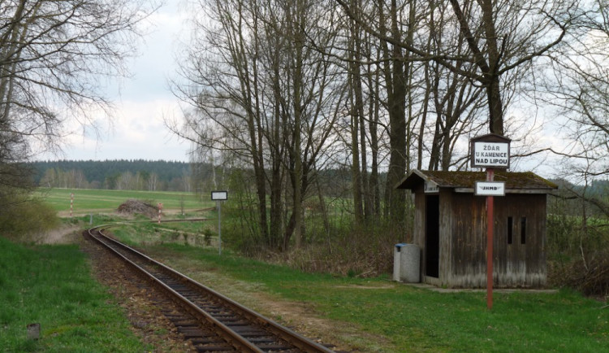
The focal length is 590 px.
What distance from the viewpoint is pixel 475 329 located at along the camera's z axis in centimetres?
955

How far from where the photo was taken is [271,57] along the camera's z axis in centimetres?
2419

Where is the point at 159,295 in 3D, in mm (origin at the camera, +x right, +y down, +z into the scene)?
(-3241, 2660, 13156)

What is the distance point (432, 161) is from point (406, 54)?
557 cm

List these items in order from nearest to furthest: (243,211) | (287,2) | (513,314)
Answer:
(513,314) < (287,2) < (243,211)

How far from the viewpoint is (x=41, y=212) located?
35.2m

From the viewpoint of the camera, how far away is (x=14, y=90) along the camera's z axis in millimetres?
21906

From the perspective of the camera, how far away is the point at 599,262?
13.7 m

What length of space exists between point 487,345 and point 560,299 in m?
5.58

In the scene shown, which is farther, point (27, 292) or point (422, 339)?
point (27, 292)

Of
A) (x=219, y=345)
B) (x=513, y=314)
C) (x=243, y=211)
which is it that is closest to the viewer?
(x=219, y=345)

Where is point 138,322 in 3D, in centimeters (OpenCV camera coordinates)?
(-278, 244, 987)

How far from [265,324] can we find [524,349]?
392 cm

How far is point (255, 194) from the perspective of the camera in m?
30.2

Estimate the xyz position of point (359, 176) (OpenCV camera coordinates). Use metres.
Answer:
(2.24, -0.02, 24.06)

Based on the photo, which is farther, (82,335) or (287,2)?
(287,2)

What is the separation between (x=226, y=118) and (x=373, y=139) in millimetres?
13097

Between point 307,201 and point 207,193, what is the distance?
2316 centimetres

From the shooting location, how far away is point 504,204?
48.2ft

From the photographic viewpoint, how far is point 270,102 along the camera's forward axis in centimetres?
2578

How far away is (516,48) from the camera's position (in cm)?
1752

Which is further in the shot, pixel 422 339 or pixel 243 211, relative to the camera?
pixel 243 211

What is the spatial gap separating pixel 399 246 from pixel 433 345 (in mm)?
7687
